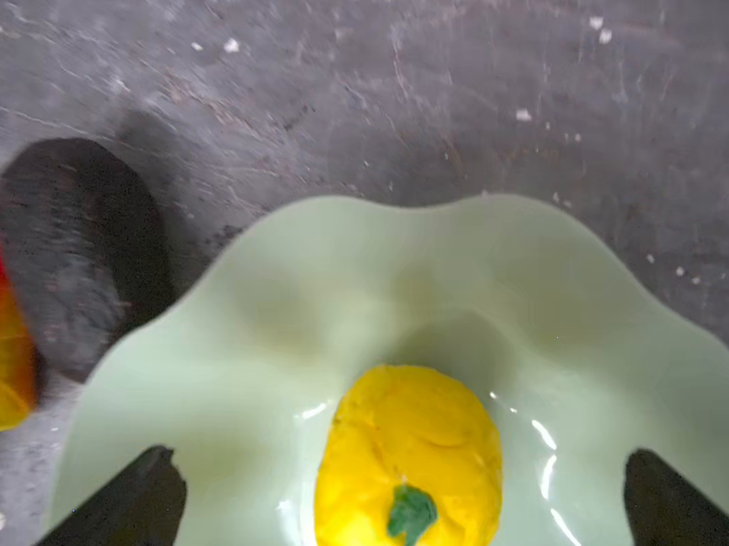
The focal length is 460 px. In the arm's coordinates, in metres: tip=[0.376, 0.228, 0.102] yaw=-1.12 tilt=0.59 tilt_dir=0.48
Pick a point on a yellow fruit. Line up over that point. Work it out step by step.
Yellow fruit: pixel (409, 478)
Spot straight below the gripper: (407, 417)
Error right in the image ≈ 0.000 m
Error up in the image ≈ -0.013 m
Image right, in the arm's axes = (cos(yaw), sin(yaw)) = (cos(-1.12), sin(-1.12)) = (0.436, -0.900)
Image up, in the arm's axes = (-sin(yaw), cos(yaw)) = (0.900, 0.436)
Move = error right × image right + error up × image up = 0.000 × (0.436, -0.900) + (-0.013) × (0.900, 0.436) = (-0.012, -0.006) m
New position = tip + move = (0.376, 0.228) + (-0.012, -0.006) = (0.364, 0.222) m
Length of the move = √((-0.012)² + (-0.006)²) = 0.013 m
Already lined up (within 0.02 m)? 0.013 < 0.02, so yes
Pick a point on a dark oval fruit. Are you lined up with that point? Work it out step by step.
Dark oval fruit: pixel (74, 213)
Spot straight below the gripper: (407, 417)
Error right in the image ≈ -0.123 m
Error up in the image ≈ 0.056 m
Image right, in the arm's axes = (cos(yaw), sin(yaw)) = (cos(-1.12), sin(-1.12)) = (0.436, -0.900)
Image up, in the arm's axes = (-sin(yaw), cos(yaw)) = (0.900, 0.436)
Move = error right × image right + error up × image up = -0.123 × (0.436, -0.900) + 0.056 × (0.900, 0.436) = (-0.003, 0.135) m
New position = tip + move = (0.376, 0.228) + (-0.003, 0.135) = (0.373, 0.363) m
Length of the move = √((-0.003)² + 0.135²) = 0.135 m
Lined up (within 0.02 m)? 0.135 ≥ 0.02, so no
